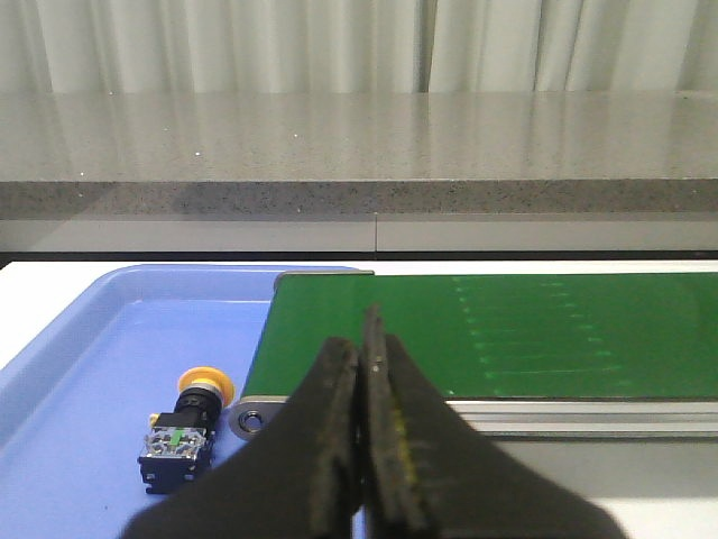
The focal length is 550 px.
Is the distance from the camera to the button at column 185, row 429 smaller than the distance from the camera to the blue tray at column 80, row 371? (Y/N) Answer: Y
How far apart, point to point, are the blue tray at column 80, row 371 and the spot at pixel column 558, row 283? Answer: 15.0 in
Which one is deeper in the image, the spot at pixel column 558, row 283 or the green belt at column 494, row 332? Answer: The spot at pixel column 558, row 283
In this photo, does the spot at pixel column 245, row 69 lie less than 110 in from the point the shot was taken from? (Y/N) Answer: Y
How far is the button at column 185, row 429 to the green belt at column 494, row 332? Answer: 8.0 in
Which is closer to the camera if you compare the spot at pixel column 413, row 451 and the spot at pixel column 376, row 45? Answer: The spot at pixel column 413, row 451
